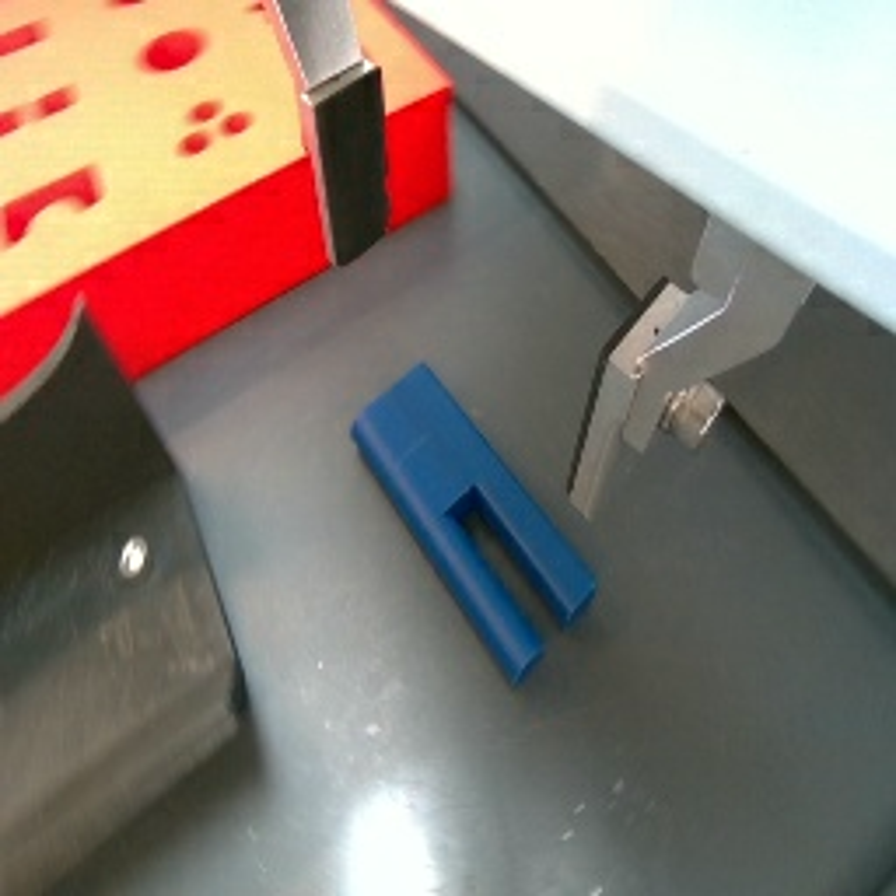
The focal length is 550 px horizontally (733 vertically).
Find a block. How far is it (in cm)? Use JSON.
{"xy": [421, 446], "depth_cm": 21.5}
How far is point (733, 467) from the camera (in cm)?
22.1
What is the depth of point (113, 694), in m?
0.19
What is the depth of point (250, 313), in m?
0.27
